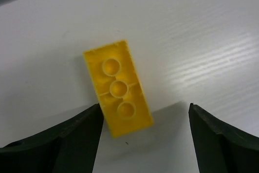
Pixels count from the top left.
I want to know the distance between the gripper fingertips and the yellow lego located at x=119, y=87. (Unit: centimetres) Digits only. 3.0
